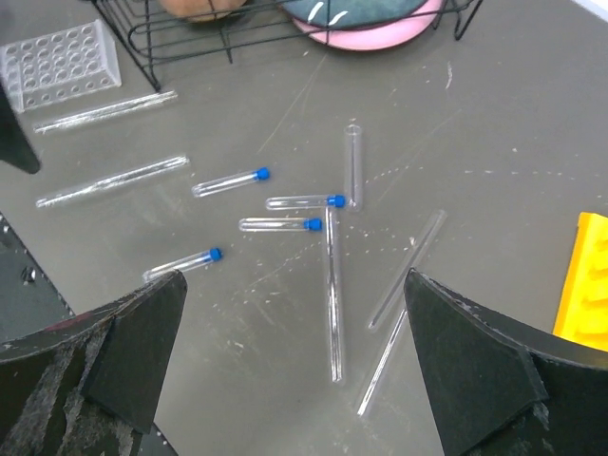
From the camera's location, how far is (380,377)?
357 mm

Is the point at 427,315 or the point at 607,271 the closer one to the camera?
the point at 427,315

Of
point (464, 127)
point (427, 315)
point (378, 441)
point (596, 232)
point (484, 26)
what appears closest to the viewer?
point (427, 315)

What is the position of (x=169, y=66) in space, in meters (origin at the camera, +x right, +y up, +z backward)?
(-0.173, 0.211, -0.475)

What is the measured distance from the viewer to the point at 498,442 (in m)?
0.08

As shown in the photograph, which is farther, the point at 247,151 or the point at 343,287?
the point at 247,151

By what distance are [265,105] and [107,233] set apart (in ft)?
0.77

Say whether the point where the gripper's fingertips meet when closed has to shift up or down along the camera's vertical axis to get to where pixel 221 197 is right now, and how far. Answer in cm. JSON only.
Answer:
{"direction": "up", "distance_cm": 5.9}

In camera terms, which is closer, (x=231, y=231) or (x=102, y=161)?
(x=231, y=231)

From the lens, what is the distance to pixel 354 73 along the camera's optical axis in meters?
0.46

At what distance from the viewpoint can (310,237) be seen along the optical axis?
1.316 feet

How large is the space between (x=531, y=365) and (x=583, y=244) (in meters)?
0.39

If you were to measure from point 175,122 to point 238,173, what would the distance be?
0.11 metres

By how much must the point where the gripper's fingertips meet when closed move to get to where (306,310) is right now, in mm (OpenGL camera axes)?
(6, -60, -230)

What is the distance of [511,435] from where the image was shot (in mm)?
76

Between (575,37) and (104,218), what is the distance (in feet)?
2.02

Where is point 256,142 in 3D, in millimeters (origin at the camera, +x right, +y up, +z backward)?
(-56, 105, -439)

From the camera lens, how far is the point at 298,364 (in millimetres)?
364

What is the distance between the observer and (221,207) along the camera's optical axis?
0.42 m

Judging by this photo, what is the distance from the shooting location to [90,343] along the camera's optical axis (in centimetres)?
8.3

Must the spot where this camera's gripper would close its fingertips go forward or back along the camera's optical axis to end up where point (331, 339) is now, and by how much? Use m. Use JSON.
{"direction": "forward", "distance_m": 0.221}

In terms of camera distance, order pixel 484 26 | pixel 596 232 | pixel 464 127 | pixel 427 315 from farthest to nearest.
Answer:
pixel 484 26
pixel 464 127
pixel 596 232
pixel 427 315

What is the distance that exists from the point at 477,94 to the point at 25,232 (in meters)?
0.55

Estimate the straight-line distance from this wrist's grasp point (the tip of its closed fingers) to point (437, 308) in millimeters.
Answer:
57

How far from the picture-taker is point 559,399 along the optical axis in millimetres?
62

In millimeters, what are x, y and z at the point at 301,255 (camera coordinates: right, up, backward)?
(-2, -25, -396)

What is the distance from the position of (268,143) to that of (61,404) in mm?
389
